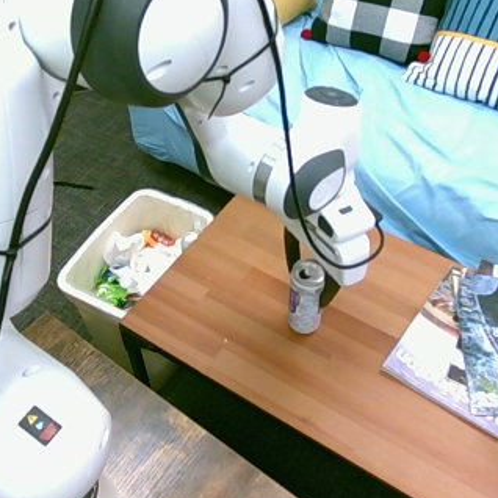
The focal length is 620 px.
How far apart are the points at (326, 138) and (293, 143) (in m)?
0.04
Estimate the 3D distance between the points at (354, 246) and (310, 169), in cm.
16.2
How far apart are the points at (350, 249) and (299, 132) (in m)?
0.18
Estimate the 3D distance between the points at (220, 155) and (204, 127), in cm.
6.0
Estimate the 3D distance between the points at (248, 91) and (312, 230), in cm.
39.4
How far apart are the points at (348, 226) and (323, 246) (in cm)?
7.8
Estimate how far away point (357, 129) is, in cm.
77.9
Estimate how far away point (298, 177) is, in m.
0.71
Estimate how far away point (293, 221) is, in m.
0.94
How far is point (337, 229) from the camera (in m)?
0.81
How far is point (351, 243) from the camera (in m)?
0.83
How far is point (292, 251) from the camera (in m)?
1.00
